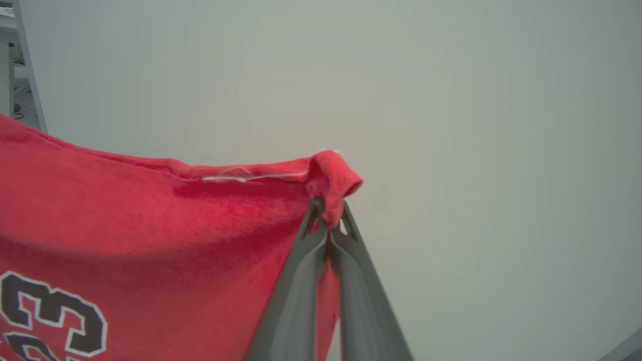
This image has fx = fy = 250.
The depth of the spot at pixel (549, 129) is 0.319 m.
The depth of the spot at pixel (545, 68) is 0.307 m.
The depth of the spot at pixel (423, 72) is 0.340 m.
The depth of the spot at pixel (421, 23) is 0.331 m.
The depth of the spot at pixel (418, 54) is 0.336 m.
